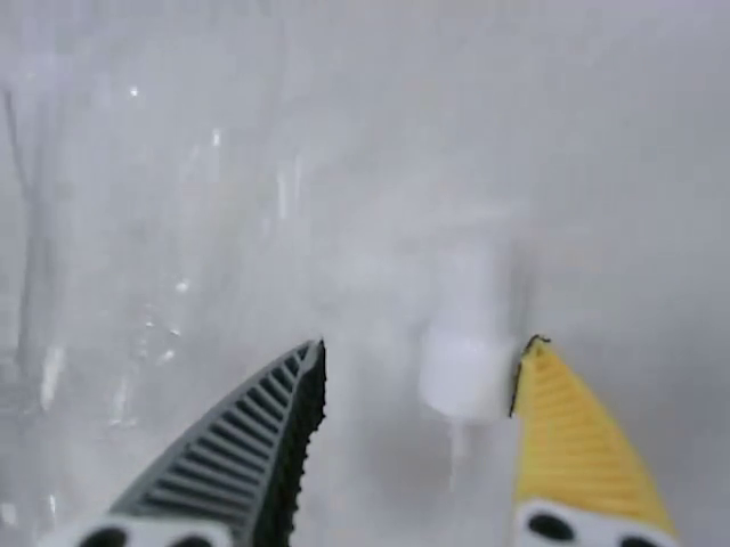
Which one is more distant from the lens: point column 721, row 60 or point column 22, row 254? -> Point column 22, row 254
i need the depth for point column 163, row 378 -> 5.5 inches
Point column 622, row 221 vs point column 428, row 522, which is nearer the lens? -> Point column 622, row 221
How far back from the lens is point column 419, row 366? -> 5.3 inches
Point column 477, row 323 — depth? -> 4.9 inches
